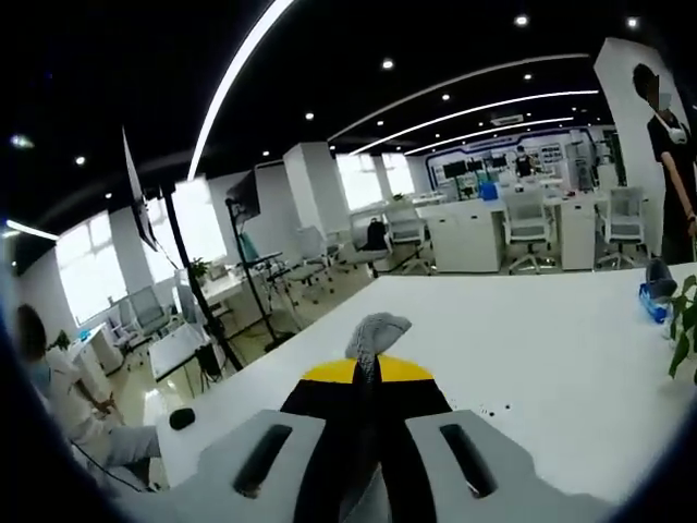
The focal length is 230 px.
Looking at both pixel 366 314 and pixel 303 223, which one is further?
pixel 303 223

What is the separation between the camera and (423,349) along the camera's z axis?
1.797 ft

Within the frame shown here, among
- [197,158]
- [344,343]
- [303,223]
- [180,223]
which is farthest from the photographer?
[303,223]

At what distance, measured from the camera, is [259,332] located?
255.6 centimetres

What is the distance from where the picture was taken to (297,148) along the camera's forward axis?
13.951 ft

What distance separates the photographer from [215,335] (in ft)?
2.467

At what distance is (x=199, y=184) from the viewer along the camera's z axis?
3748mm

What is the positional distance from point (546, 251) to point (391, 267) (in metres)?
2.218

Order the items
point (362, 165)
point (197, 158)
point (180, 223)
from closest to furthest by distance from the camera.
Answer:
point (197, 158) < point (180, 223) < point (362, 165)

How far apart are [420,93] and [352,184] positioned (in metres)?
2.801

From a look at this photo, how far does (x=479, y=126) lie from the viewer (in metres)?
4.775

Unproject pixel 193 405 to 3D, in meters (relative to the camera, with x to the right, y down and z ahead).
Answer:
(-0.502, 0.457, 0.443)

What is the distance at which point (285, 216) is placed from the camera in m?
5.011

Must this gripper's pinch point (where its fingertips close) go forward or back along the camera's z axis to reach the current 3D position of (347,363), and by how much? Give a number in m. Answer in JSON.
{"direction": "back", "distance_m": 0.026}

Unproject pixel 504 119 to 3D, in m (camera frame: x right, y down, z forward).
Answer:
(3.684, -3.439, 4.267)

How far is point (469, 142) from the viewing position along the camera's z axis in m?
5.014

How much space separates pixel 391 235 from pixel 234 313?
7.759 feet

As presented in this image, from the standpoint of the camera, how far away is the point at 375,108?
3.644 m

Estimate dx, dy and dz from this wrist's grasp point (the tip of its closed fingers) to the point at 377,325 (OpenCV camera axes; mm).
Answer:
(-1, -14, 2)

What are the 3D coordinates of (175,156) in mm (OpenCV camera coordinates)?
(-3105, -1656, 2702)

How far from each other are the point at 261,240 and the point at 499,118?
6.535m

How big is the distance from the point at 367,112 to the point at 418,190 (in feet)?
8.036

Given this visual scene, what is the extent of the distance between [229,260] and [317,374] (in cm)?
483.1

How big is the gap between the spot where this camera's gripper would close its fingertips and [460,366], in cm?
43.0

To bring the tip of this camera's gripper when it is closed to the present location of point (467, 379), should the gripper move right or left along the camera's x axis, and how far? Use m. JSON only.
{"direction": "right", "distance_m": 0.216}

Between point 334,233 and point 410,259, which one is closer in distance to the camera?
point 410,259
